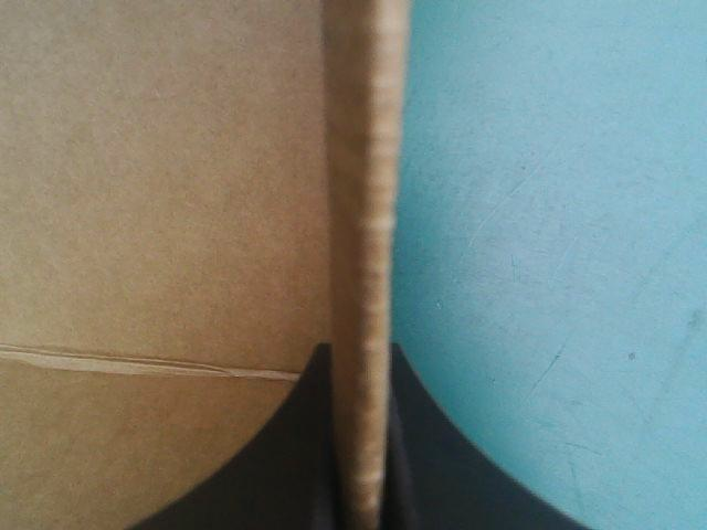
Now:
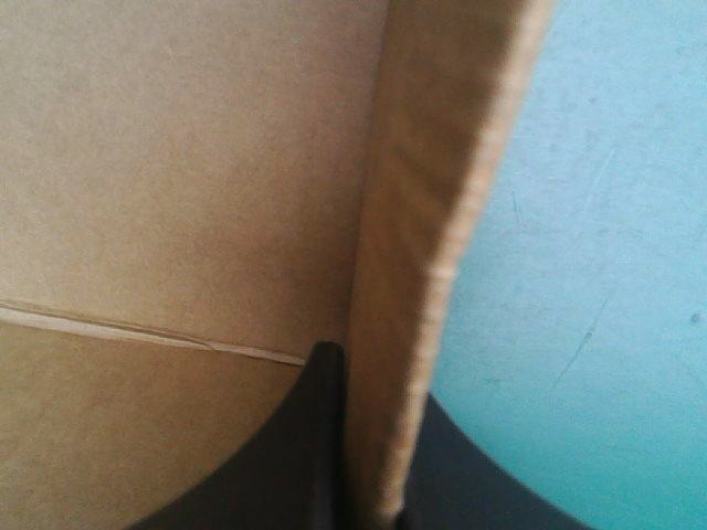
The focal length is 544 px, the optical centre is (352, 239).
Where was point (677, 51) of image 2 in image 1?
[616, 186]
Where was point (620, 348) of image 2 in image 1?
[579, 370]
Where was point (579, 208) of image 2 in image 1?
[553, 270]
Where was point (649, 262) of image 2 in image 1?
[599, 312]
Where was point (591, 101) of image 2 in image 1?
[562, 208]
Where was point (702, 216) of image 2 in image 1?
[634, 287]
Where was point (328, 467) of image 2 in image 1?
on the gripper
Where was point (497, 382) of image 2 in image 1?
[493, 381]
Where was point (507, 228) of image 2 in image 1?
[507, 277]
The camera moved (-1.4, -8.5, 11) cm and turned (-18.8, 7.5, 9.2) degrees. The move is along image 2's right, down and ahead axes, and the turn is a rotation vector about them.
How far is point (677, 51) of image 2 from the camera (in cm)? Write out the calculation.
In image 1: (616, 186)
Lens distortion: small
With the camera's turn undone = (616, 186) rotated by (18.8, -7.5, -9.2) degrees = (527, -38)
Disparity in x = 527 - 677 = -150 px
Pixels from centre = 527 - 352 = 175 px
Depth = (focal length * move right - pixels from centre * move ahead) / disparity = (544 * (-1.4) - 175 * 11) / (-150) = (-761.6 - 1925) / (-150) = -2686.6 / (-150) = 17.9 cm
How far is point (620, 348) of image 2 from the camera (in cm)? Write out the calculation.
In image 1: (579, 370)
Lens distortion: small
With the camera's turn undone = (579, 370) rotated by (18.8, -7.5, -9.2) degrees = (499, 158)
Disparity in y = 158 - 348 = -190 px
Pixels from centre = 158 - 239 = -81 px
Depth = (focal length * move down - pixels from centre * move ahead) / disparity = (544 * (-8.5) - (-81) * 11) / (-190) = (-4624 - (-891)) / (-190) = -3733 / (-190) = 19.6 cm
